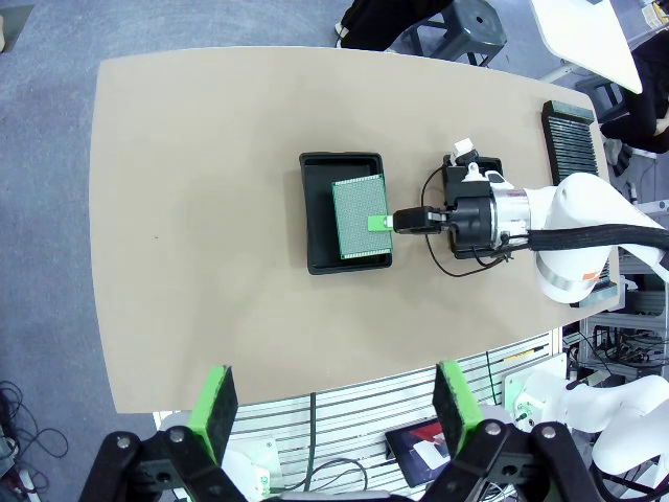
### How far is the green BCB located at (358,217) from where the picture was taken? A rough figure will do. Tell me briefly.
Roughly 57 centimetres from the viewpoint.

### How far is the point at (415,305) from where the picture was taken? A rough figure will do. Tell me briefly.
Roughly 65 centimetres from the viewpoint.

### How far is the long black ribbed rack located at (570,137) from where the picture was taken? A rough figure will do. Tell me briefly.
Roughly 76 centimetres from the viewpoint.

